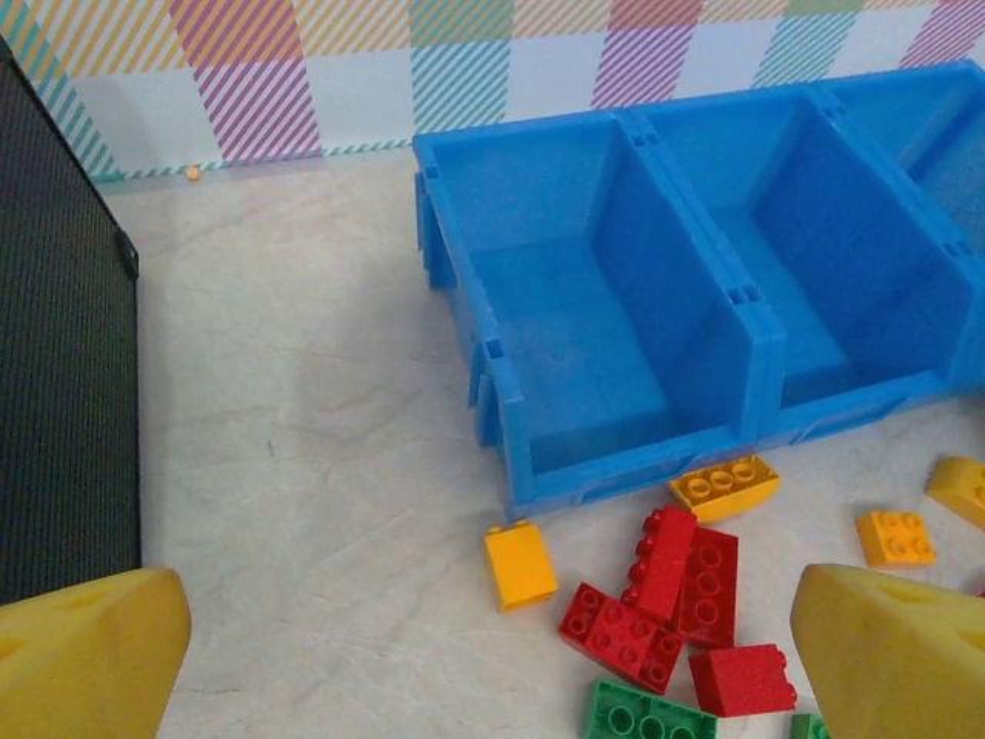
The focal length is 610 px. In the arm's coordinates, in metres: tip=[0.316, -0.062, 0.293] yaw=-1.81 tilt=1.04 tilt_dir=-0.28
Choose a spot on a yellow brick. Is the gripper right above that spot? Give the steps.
Yellow brick: at (517, 558)
Going straight down, the gripper lands at: (451, 721)
Error right in the picture: about 0.035 m
Error up in the picture: about 0.077 m
Picture right, in the arm's axes = (cos(yaw), sin(yaw)) = (cos(-1.81), sin(-1.81)) = (-0.237, -0.972)
Picture up, in the arm's axes = (-sin(yaw), cos(yaw)) = (0.972, -0.237)
Move = error right * picture right + error up * picture up = 0.035 * (-0.237, -0.972) + 0.077 * (0.972, -0.237) = (0.067, -0.052) m
New position = tip + move = (0.316, -0.062) + (0.067, -0.052) = (0.383, -0.114) m
Length of the move = sqrt(0.067^2 + (-0.052)^2) = 0.085 m
Lined up (within 0.02 m)? 0.085 >= 0.02, so no
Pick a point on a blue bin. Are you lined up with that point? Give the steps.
Blue bin: at (688, 284)
Going straight down, the gripper lands at: (451, 721)
Error right in the picture: about 0.138 m
Error up in the picture: about 0.228 m
Picture right, in the arm's axes = (cos(yaw), sin(yaw)) = (cos(-1.81), sin(-1.81)) = (-0.237, -0.972)
Picture up, in the arm's axes = (-sin(yaw), cos(yaw)) = (0.972, -0.237)
Move = error right * picture right + error up * picture up = 0.138 * (-0.237, -0.972) + 0.228 * (0.972, -0.237) = (0.189, -0.188) m
New position = tip + move = (0.316, -0.062) + (0.189, -0.188) = (0.505, -0.250) m
Length of the move = sqrt(0.189^2 + (-0.188)^2) = 0.267 m
Lined up (within 0.02 m)? 0.267 >= 0.02, so no
